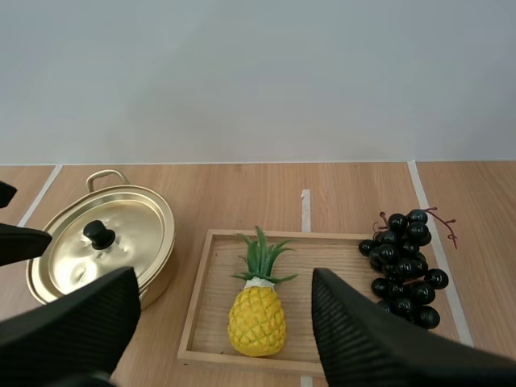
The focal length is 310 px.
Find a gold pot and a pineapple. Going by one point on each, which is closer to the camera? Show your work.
Gold pot: pixel (118, 226), depth ≈ 37.5 cm
Pineapple: pixel (256, 328), depth ≈ 29.1 cm
Comparison: 29.1 < 37.5
Answer: pineapple
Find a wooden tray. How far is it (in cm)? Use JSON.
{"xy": [205, 344], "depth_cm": 34.0}
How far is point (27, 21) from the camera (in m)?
0.370
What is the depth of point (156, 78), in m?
0.417
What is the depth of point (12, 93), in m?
0.456
